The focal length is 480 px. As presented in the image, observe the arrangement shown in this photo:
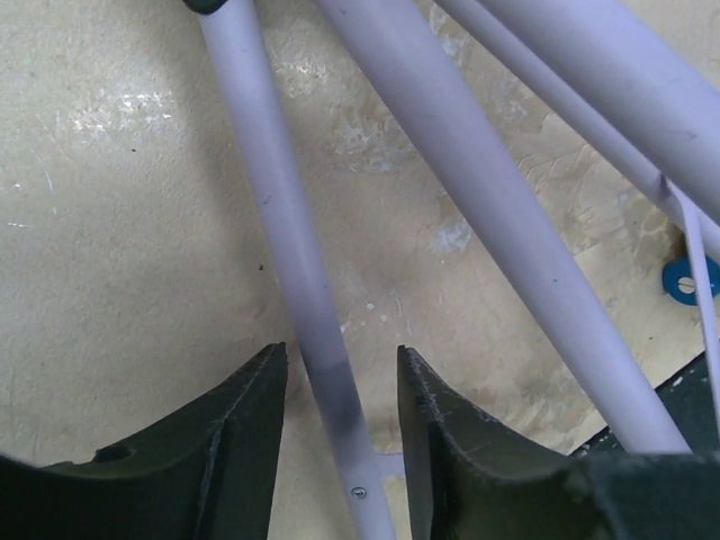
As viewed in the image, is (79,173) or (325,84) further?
(325,84)

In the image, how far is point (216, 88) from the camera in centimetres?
14.3

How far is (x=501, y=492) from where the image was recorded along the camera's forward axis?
0.143 feet

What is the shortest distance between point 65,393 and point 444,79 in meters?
0.131

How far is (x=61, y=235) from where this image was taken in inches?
5.10

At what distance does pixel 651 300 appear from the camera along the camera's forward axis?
27.0 cm

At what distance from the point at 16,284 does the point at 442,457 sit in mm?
119

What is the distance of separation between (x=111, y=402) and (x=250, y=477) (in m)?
0.070

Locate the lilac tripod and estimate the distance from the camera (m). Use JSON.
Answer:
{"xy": [276, 203], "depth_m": 0.124}

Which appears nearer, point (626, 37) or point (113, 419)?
point (626, 37)

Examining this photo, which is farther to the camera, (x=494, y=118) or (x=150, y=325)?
(x=494, y=118)

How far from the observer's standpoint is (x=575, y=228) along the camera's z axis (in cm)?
22.9

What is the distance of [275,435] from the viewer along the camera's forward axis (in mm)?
121

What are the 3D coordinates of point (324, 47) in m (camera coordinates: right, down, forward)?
(-0.011, -0.072, 0.156)

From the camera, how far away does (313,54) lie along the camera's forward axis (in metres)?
0.155

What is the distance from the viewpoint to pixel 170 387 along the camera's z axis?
149 millimetres

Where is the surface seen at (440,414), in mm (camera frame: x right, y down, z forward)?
(15, 27, 89)

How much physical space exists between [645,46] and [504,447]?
0.068 metres
